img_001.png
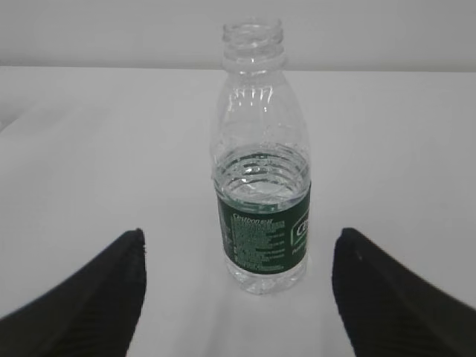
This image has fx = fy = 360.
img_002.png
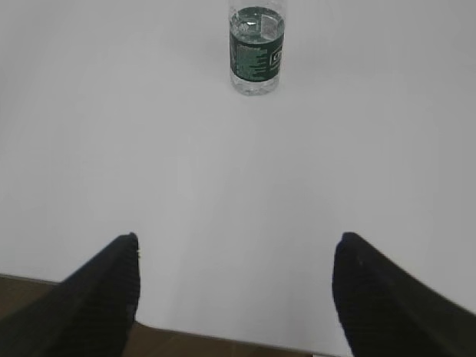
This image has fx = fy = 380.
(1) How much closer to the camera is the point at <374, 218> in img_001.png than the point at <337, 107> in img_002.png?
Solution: 13.4 cm.
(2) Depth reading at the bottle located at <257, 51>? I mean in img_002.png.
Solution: 38.3 cm.
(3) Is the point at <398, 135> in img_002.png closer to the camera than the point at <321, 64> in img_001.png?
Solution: Yes.
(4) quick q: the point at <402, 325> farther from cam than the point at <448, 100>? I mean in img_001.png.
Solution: No.
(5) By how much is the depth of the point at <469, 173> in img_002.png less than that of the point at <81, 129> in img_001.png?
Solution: 5.9 cm.
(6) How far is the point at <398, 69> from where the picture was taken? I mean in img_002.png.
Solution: 45.9 cm.
